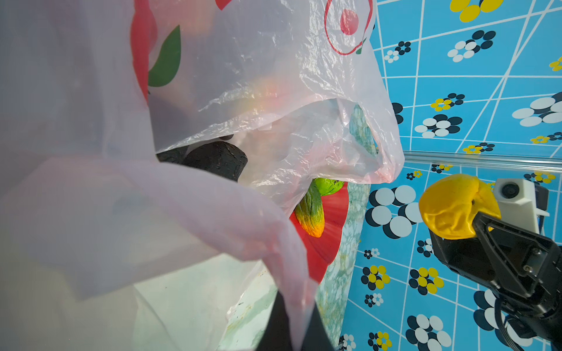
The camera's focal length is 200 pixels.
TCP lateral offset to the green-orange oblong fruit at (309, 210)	right: 3 cm
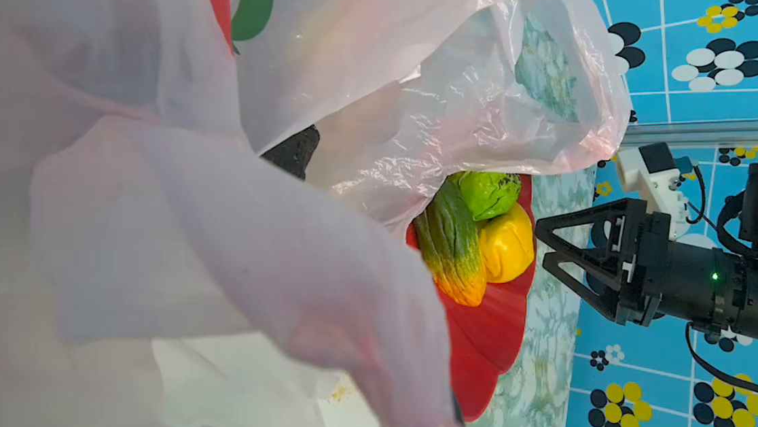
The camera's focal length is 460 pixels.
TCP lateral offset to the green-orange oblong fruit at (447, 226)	right: 2 cm
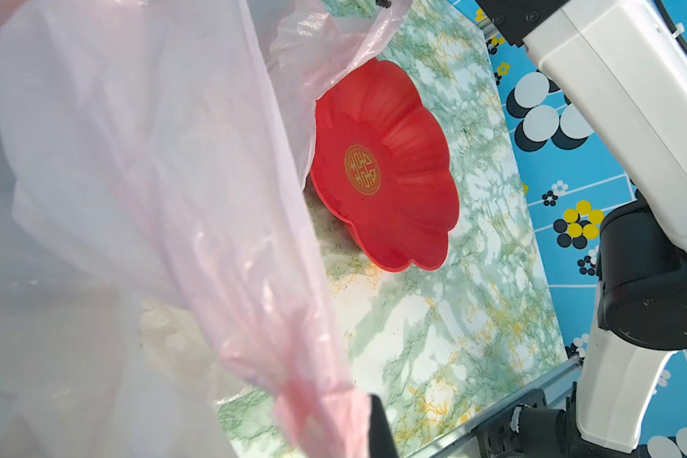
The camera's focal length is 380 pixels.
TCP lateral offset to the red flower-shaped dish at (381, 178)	right: 4 cm
